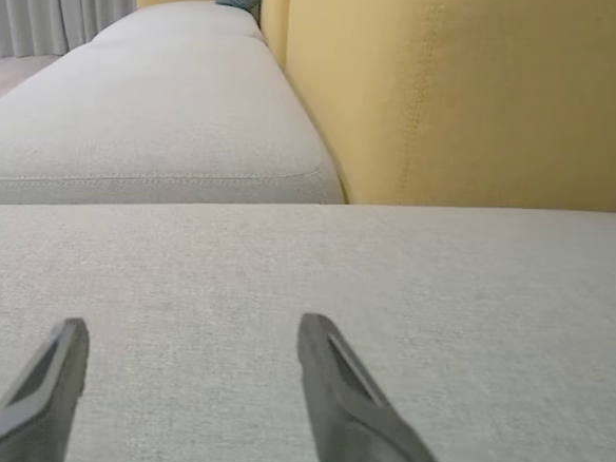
| pixel column 276, row 346 distance from lens | 250 millimeters |
| depth margin the yellow backrest near column 512, row 37 over pixel column 257, row 421 | 309 millimeters |
| pixel column 276, row 395 distance to camera | 221 millimeters |
| pixel column 270, row 288 observed depth | 295 millimeters |
| viewer distance to pixel column 256, row 409 | 212 millimeters |
